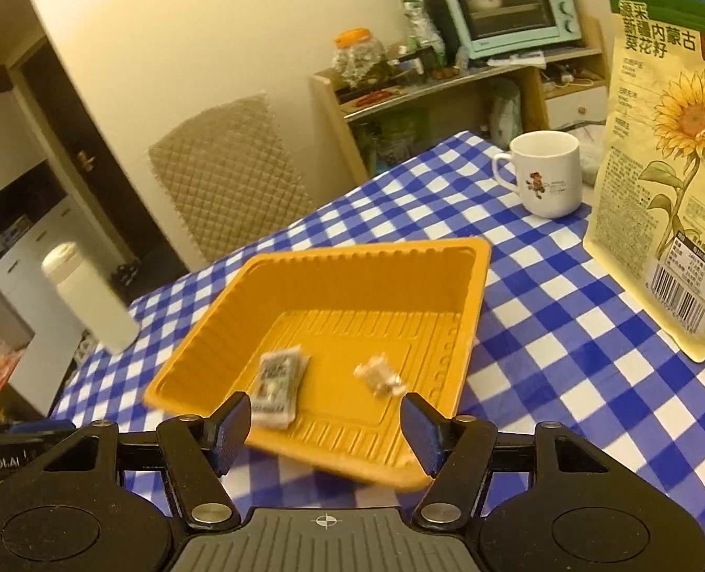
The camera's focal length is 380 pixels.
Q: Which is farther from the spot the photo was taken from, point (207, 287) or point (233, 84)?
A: point (233, 84)
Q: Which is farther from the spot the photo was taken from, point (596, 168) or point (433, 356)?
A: point (596, 168)
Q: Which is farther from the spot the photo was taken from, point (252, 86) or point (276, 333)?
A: point (252, 86)
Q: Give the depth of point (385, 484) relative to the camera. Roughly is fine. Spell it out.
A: nineteen centimetres
